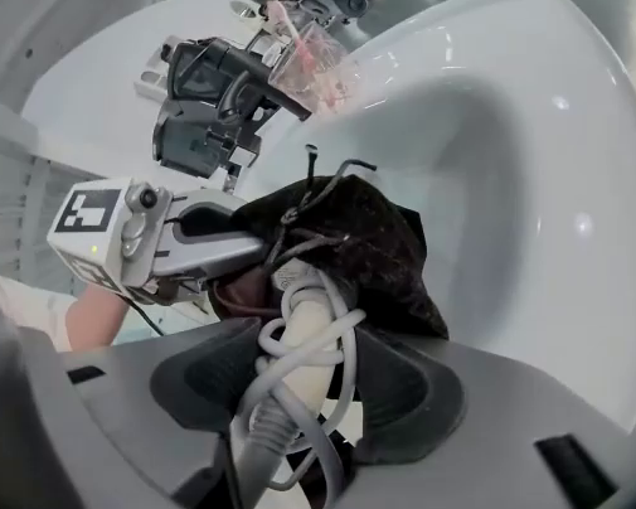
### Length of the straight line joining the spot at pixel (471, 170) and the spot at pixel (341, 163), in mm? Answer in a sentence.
The vector from the spot at pixel (471, 170) to the spot at pixel (341, 163) has a length of 192 mm.

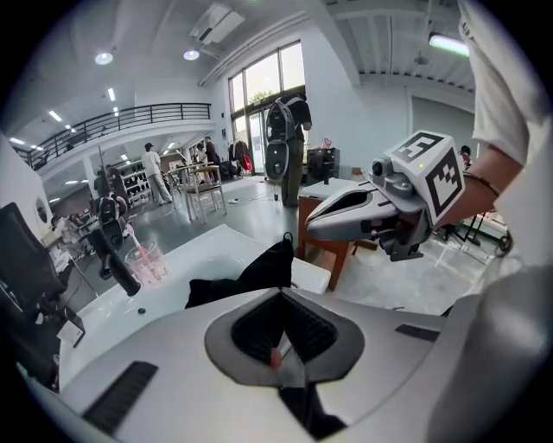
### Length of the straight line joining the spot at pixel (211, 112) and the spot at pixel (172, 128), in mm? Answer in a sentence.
The vector from the spot at pixel (211, 112) to the spot at pixel (172, 128) has a length of 1658 mm.

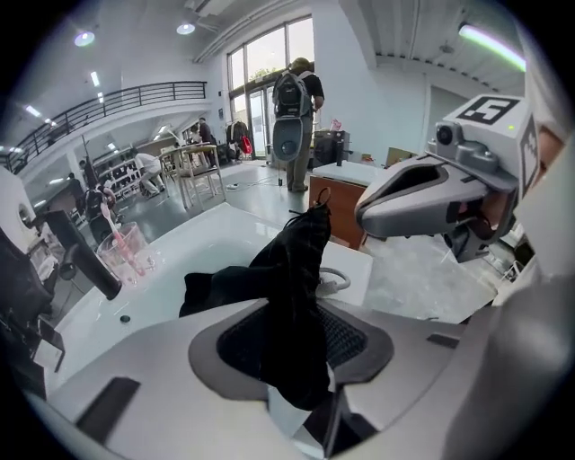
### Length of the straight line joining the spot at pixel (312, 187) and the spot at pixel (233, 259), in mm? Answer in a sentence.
The vector from the spot at pixel (312, 187) to the spot at pixel (233, 259) has a length of 652 mm.

